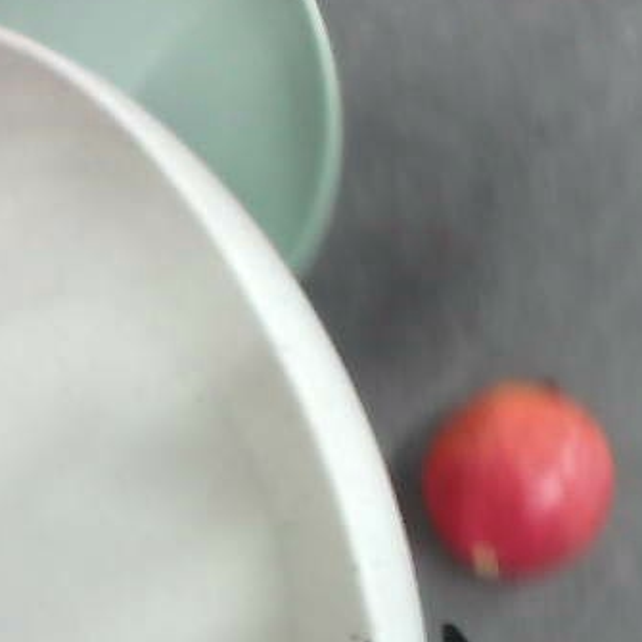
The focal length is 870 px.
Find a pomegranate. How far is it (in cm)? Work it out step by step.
Pixel: (520, 476)
Endpoints: (449, 549), (586, 412)
Size in the image = √((586 − 449)² + (549 − 412)²) = 194 px
Physical size ≈ 8.1 cm
Distance from the camera = focal length × physical size ÷ size in the image = 870 × 8.1 ÷ 194 = 36.3 cm
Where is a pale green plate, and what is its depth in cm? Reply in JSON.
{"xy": [230, 66], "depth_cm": 35.3}
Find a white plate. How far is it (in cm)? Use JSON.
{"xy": [94, 533], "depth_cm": 17.5}
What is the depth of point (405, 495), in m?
0.407
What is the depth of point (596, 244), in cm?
46.3
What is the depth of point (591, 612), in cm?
39.3
